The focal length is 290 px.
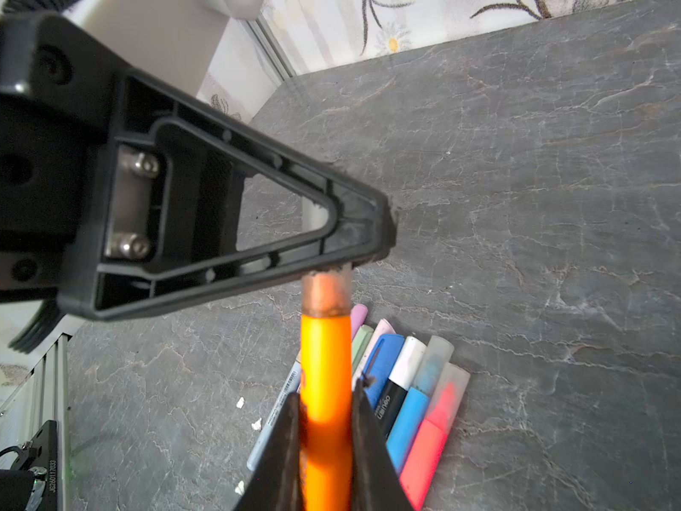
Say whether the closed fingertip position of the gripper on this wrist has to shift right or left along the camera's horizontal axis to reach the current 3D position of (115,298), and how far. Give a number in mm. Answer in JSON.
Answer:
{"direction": "left", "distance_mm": 58}

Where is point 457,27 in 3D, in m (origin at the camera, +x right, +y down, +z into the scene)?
(0.168, -0.310, 0.424)

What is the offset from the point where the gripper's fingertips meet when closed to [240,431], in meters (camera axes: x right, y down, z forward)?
(-0.082, 0.094, 0.153)

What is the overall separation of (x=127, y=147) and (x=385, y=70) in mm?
468

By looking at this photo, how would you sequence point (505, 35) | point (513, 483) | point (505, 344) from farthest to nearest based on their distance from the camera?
1. point (505, 35)
2. point (505, 344)
3. point (513, 483)

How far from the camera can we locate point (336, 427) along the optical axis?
0.243 feet

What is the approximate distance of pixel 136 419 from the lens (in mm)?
321

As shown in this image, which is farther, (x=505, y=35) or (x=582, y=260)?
(x=505, y=35)

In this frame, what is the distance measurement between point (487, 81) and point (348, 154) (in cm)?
17.0

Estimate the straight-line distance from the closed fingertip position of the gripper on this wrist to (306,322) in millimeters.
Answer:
35

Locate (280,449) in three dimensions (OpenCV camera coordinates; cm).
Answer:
(-1.3, 3.8, 6.2)

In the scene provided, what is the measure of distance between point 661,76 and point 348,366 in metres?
0.329

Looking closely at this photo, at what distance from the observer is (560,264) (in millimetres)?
201

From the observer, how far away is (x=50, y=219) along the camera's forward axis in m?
0.068

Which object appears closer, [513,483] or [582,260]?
[513,483]

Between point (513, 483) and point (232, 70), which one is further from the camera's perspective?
point (232, 70)

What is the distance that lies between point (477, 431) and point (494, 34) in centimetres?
41.1

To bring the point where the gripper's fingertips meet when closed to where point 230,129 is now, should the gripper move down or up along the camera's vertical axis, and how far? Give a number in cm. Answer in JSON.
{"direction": "up", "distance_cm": 8.1}

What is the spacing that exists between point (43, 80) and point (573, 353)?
0.246 meters

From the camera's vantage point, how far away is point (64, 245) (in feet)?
0.241

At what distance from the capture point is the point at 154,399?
0.321 metres

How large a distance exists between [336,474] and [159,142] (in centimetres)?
9.1

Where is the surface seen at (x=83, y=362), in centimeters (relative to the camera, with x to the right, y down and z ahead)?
(-42.8, 16.5, 45.2)

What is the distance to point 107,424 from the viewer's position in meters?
0.340

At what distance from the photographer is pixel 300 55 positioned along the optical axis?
623mm

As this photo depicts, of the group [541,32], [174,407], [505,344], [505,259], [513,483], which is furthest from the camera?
[541,32]

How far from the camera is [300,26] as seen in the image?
56.5 centimetres
